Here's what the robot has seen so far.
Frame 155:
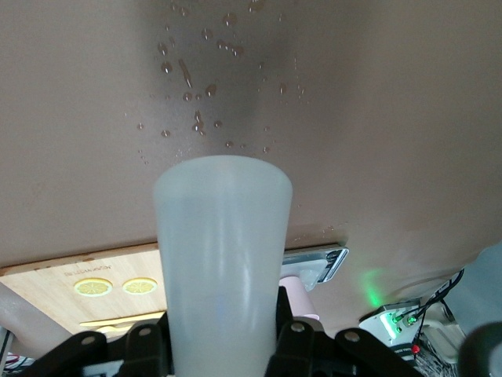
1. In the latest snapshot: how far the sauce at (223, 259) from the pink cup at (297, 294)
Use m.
0.494 metres.
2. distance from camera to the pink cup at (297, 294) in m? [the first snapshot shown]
0.564 metres.
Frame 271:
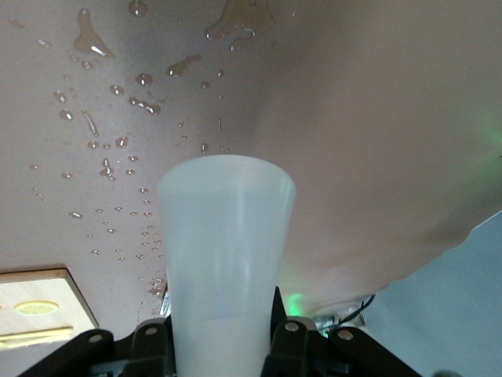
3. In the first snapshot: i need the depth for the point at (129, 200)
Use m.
0.406 metres.
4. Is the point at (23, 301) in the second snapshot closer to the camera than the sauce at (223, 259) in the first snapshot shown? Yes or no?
No.
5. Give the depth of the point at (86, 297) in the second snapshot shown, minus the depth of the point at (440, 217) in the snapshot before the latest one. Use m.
-0.099 metres.
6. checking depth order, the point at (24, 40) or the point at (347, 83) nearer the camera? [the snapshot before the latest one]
The point at (24, 40).
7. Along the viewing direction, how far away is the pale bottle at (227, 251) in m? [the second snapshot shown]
0.124 metres.
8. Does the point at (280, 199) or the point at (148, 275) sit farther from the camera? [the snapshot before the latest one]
The point at (148, 275).
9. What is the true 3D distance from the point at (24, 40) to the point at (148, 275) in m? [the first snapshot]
0.388 metres.
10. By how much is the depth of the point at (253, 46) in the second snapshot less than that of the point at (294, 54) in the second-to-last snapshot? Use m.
0.071 metres.
